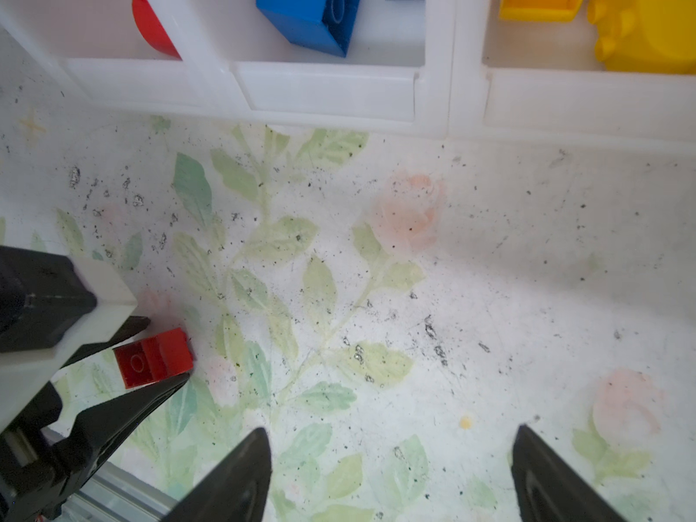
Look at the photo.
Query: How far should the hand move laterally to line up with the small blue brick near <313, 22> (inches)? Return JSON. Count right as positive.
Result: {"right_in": -1.6}
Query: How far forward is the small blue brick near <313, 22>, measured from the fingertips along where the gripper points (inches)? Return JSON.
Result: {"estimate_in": 4.7}
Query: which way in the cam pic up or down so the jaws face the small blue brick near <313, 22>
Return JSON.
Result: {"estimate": "up"}
